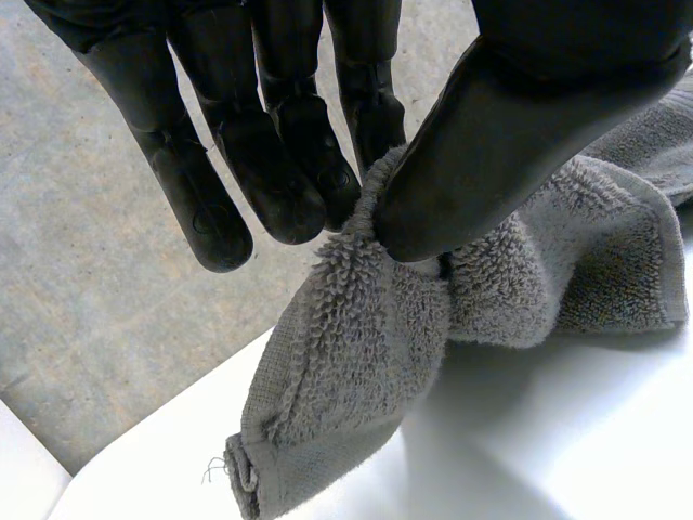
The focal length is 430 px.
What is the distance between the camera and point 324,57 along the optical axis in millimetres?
630

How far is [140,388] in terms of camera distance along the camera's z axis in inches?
22.72

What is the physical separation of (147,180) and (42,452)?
0.366 meters

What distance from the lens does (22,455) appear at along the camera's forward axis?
19.21 inches

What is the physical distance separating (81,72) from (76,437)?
47.5 cm

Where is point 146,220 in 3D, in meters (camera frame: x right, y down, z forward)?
(-0.270, -0.058, 0.569)

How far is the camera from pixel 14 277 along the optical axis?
52.7 cm

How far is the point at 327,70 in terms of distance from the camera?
633 millimetres

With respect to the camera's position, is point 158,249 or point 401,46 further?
point 401,46

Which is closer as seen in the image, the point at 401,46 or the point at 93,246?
the point at 93,246

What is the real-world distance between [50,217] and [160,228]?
131mm

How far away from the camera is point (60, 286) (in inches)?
21.35

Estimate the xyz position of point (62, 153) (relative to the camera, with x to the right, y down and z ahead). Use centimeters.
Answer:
(-36.2, -14.0, 53.5)

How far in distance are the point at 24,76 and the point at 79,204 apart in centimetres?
16.5

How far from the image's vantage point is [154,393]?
58.3cm

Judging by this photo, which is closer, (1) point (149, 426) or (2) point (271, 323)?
(1) point (149, 426)

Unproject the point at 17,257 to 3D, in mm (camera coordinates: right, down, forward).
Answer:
(-412, -8, 526)

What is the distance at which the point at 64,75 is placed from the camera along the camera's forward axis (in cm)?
53.2

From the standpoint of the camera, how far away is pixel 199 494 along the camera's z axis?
13.35 inches

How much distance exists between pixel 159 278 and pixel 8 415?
0.771 ft

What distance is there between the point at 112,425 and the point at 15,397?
11.9 centimetres
